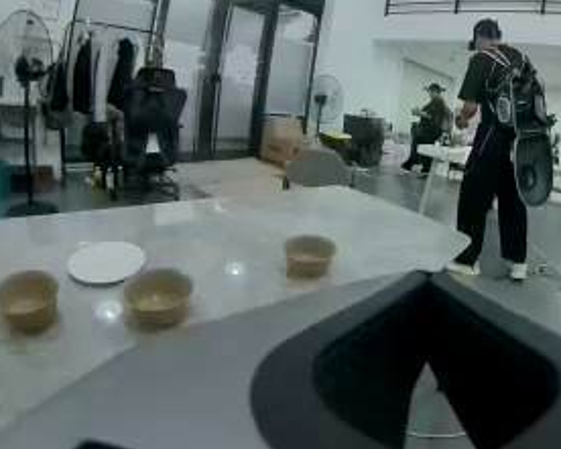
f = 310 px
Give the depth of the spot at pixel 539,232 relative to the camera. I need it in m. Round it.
2.4 m

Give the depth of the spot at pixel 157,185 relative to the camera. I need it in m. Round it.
3.2 m

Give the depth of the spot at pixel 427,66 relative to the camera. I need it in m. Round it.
5.8 m

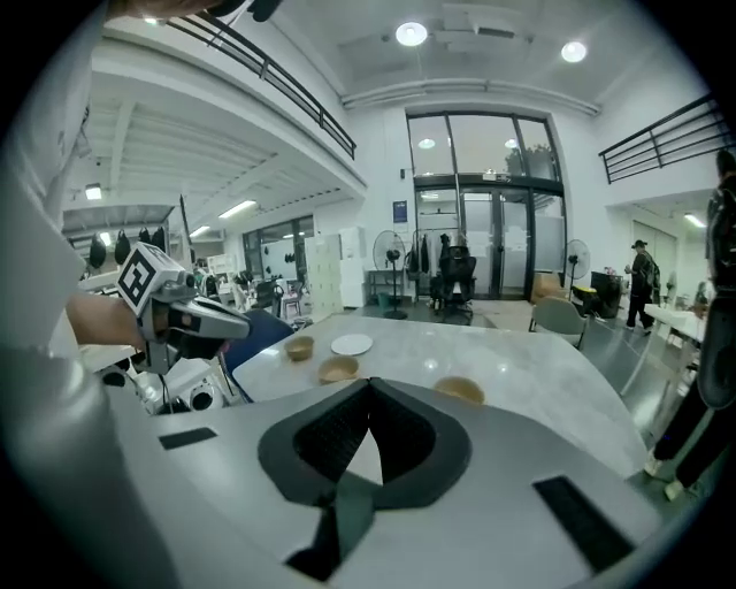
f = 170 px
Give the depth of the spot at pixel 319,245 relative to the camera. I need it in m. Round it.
3.7 m

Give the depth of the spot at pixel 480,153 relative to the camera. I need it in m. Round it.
2.8 m

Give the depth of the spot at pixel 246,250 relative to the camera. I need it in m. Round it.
4.9 m

